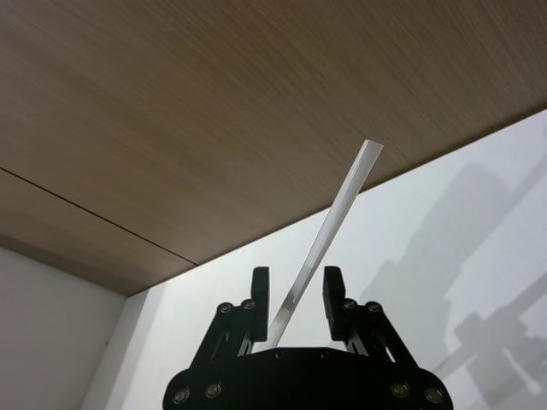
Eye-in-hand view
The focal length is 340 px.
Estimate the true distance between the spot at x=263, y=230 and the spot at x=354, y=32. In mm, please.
317mm
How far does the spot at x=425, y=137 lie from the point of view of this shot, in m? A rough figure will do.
0.33m
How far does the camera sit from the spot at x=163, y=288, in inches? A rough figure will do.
28in
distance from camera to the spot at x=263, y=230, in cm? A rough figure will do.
51cm
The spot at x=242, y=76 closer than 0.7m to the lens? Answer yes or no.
yes
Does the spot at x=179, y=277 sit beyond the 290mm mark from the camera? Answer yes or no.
yes
